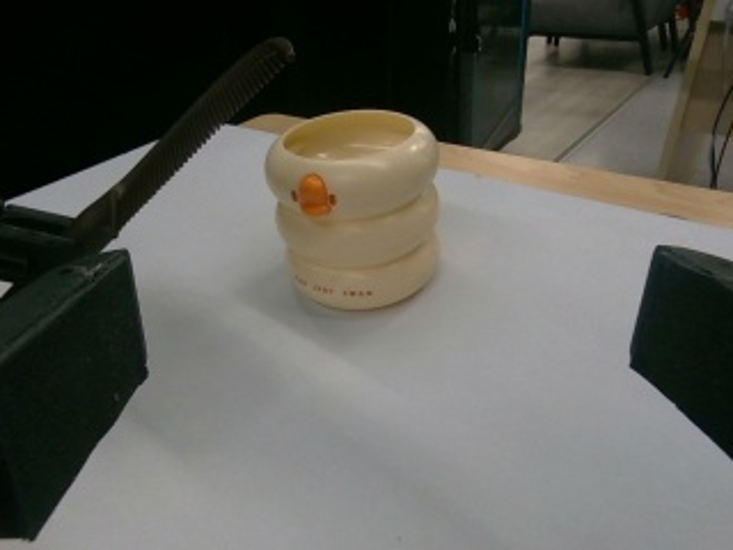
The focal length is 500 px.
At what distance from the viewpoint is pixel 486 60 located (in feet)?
5.410

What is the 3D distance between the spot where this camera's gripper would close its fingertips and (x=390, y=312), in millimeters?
200

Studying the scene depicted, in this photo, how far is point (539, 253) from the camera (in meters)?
0.350

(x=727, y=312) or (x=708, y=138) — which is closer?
(x=727, y=312)

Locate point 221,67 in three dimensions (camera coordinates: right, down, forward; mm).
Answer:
(-408, -581, 1378)

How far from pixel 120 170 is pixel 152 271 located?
0.229 metres

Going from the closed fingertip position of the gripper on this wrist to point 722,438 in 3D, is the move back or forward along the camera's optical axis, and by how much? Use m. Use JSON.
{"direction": "back", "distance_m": 0.036}

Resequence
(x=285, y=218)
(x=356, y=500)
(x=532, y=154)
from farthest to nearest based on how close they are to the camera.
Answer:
(x=532, y=154) > (x=285, y=218) > (x=356, y=500)

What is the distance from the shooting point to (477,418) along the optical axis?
9.53 inches

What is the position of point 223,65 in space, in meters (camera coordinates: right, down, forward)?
(-0.402, -0.588, 1.380)

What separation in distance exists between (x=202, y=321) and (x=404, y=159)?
16.5 centimetres

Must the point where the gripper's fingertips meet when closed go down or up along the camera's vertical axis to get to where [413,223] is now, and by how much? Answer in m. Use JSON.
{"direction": "up", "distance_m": 0.036}

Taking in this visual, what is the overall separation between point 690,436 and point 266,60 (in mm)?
247

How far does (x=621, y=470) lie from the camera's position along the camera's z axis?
214 mm

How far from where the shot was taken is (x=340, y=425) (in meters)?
0.245

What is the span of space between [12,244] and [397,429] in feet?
0.633

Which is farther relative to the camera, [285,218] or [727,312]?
[285,218]

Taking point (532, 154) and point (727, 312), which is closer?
point (727, 312)

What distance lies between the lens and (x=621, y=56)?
328.7 centimetres

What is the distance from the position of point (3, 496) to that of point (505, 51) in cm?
200.7

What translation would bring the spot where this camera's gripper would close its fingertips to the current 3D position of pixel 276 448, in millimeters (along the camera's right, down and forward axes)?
(-49, 77, 125)

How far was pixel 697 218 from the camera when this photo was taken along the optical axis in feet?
1.315

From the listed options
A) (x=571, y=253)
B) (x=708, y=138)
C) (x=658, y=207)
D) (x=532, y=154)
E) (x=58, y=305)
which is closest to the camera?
(x=58, y=305)

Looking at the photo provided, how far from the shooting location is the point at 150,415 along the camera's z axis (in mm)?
259

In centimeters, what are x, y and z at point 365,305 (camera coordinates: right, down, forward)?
(-0.1, 1.9, 30.4)

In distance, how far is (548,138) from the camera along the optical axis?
2295 mm

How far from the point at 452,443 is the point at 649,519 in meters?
0.081
